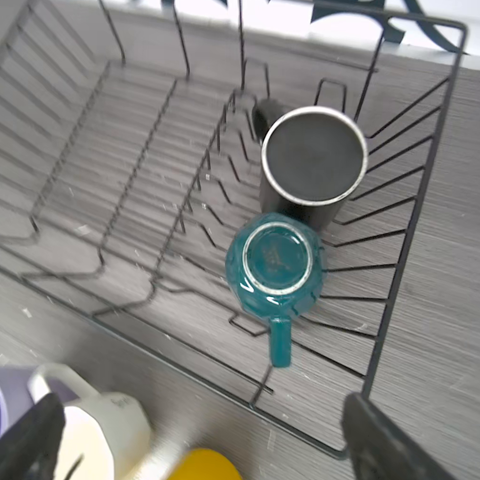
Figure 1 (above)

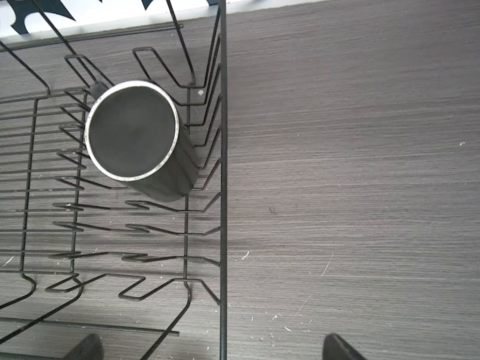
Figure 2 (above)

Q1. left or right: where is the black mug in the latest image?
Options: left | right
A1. left

